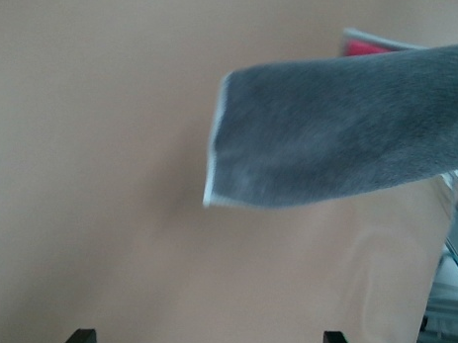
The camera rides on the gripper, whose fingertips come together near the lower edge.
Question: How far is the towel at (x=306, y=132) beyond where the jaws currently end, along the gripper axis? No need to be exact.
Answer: Around 0.10 m

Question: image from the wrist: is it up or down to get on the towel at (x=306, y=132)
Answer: Up

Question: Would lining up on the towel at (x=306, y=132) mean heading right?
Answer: Yes

